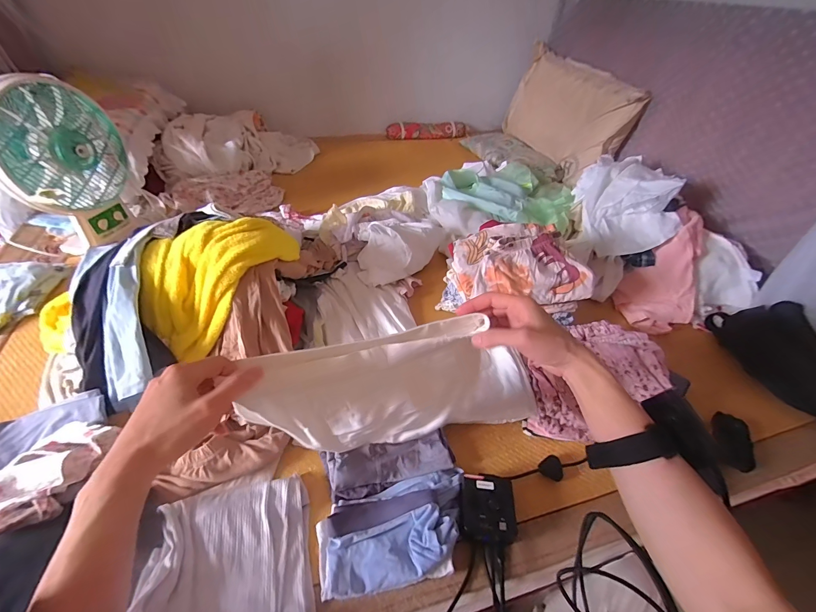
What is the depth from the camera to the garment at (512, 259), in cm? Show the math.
Edges: (446, 274), (594, 279)
Physical size parallel to the image plane ≈ 32.4 cm
Apparent size = √((594 - 446)² + (279 - 274)²) = 148 px
Focal length ≈ 350 px
Depth = focal length · physical size / apparent size = 350 · 32.4 / 148 = 76.6 cm
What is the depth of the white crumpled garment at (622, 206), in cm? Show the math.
Edges: (573, 188), (682, 188)
Physical size parallel to the image plane ≈ 31.4 cm
Apparent size = 682 - 573 = 109 px
Depth = focal length · physical size / apparent size = 350 · 31.4 / 109 = 100.8 cm
